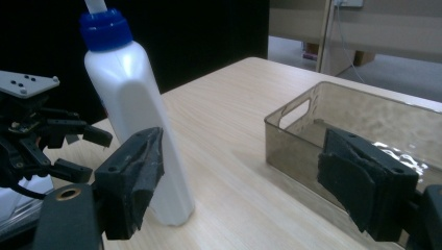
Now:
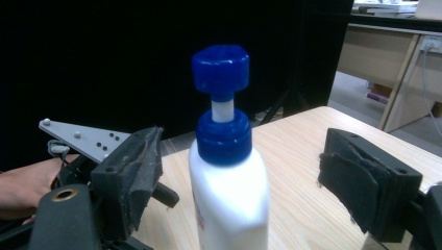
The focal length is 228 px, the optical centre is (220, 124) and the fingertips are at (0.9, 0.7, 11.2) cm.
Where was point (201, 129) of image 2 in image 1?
[82, 23]
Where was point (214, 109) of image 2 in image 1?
[87, 4]
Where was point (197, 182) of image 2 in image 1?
[92, 74]
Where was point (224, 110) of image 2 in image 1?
[96, 4]
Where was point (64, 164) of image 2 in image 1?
out of view
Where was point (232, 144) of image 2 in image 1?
[108, 27]
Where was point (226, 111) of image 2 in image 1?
[98, 5]
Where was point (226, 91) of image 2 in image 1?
out of view
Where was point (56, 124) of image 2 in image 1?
out of view
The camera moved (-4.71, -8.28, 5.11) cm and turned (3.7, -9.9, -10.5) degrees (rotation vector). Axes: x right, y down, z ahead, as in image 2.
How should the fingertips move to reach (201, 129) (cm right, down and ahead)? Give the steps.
In image 1: (82, 23)
Lens distortion: small
With the camera's turn undone = (82, 23) rotated by (-3.7, 9.9, 10.5) degrees = (151, 29)
Disparity in y = 29 - 129 = -100 px
Pixels from centre = 29 - 124 = -95 px
Depth = (focal length · move down - pixels from centre · move ahead) / disparity = (228 · (-8.28) - (-95) · 5.11) / (-100) = (-1887.84 - (-485.45)) / (-100) = -1402.39 / (-100) = 14.0 cm
Right of the camera = (x - centre x) · depth / focal length = (201 - 220) · 14.0 / 228 = -1.2 cm
Down from the camera = (y - centre y) · depth / focal length = (129 - 124) · 14.0 / 228 = 0.3 cm
From the fingertips = (right, down, depth) - fingertips = (-1.2, 0.3, 14.0) - (0.9, 0.7, 11.2) = (-2.1, -0.4, 2.8) cm
Between the fingers? no
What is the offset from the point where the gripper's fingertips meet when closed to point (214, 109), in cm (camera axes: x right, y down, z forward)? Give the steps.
In image 1: (87, 4)
Lens distortion: small
With the camera's turn undone = (87, 4) rotated by (-3.7, 9.9, 10.5) degrees = (158, 13)
Disparity in y = 13 - 109 = -96 px
Pixels from centre = 13 - 124 = -111 px
Depth = (focal length · move down - pixels from centre · move ahead) / disparity = (228 · (-8.28) - (-111) · 5.11) / (-96) = (-1887.84 - (-567.21)) / (-96) = -1320.63 / (-96) = 13.8 cm
Right of the camera = (x - centre x) · depth / focal length = (214 - 220) · 13.8 / 228 = -0.4 cm
Down from the camera = (y - centre y) · depth / focal length = (109 - 124) · 13.8 / 228 = -0.9 cm
From the fingertips = (right, down, depth) - fingertips = (-0.4, -0.9, 13.8) - (0.9, 0.7, 11.2) = (-1.3, -1.6, 2.6) cm
Between the fingers? no
